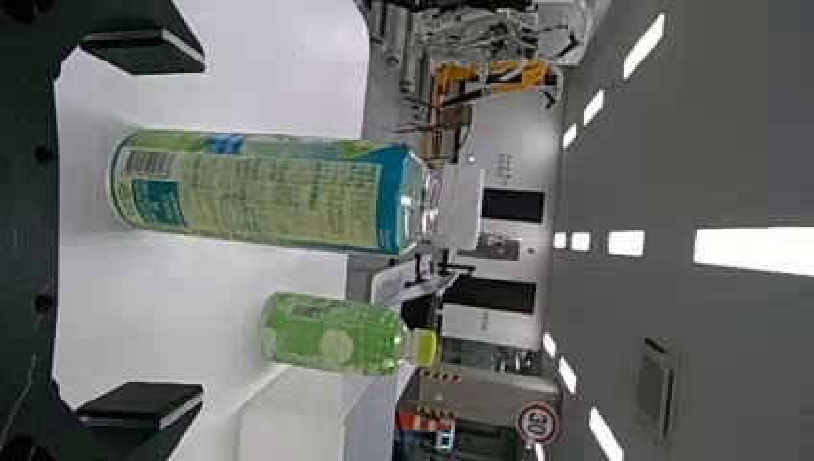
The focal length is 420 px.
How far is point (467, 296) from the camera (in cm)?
880.6
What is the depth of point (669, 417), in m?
3.548
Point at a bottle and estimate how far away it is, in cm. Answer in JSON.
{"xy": [323, 333], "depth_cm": 35.6}
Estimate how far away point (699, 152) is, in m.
3.557
